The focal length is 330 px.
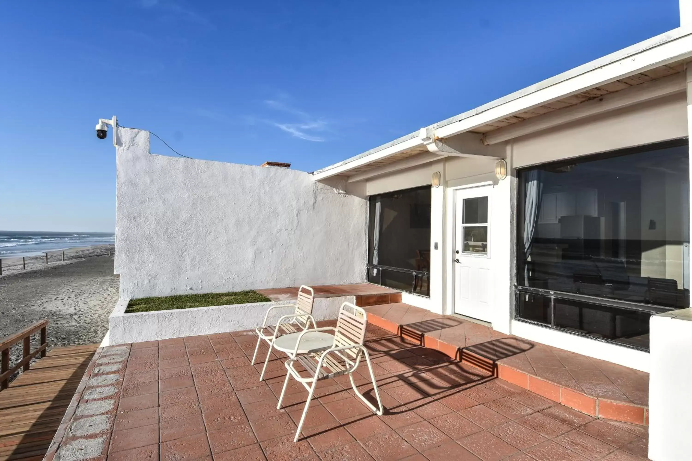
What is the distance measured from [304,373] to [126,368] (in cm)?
210

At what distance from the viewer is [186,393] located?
328 centimetres

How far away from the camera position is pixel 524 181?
4.65 metres

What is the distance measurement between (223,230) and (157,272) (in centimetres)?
142

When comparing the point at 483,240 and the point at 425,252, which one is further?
the point at 425,252

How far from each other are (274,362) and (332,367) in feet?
5.19

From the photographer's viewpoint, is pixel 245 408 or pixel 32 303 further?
pixel 32 303

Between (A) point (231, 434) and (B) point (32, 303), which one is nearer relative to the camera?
(A) point (231, 434)

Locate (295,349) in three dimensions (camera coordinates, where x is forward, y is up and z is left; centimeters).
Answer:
(288, -104, 44)

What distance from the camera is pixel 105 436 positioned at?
8.27ft

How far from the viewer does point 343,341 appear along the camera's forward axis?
307cm

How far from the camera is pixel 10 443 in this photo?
8.95 ft

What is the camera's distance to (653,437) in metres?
2.21

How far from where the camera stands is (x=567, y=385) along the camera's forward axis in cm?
304

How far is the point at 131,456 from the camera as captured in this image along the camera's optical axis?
2279mm

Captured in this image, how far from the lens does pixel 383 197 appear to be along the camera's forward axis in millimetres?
7996

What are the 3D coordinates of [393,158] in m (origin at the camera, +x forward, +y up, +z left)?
(6.19, 1.36, -0.90)

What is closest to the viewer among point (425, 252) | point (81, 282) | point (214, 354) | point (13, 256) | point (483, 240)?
point (214, 354)

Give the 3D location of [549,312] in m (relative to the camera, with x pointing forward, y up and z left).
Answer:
(4.23, -1.06, -2.61)

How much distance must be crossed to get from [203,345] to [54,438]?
2341mm

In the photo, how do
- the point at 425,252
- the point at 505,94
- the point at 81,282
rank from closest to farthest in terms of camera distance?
the point at 505,94
the point at 425,252
the point at 81,282

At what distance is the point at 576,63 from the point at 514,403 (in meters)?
3.22

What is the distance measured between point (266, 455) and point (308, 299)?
6.26 ft
